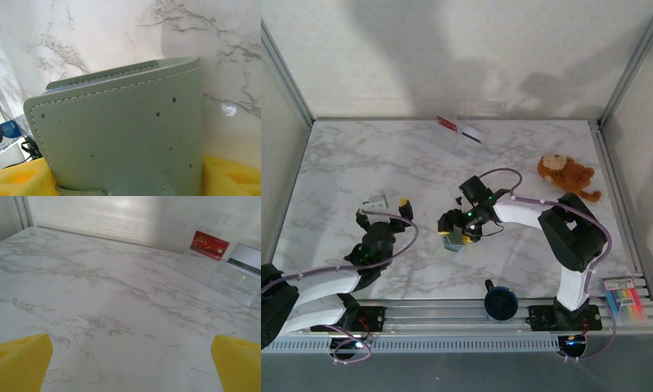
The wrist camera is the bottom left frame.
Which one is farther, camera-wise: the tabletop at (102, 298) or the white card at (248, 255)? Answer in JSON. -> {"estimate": "white card"}
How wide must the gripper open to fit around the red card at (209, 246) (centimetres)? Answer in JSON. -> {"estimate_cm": 5.2}
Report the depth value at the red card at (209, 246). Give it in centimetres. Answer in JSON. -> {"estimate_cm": 40.7}
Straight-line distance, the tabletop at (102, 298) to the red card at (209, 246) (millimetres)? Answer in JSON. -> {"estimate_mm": 305}
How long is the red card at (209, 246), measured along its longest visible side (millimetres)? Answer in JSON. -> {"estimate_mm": 85}
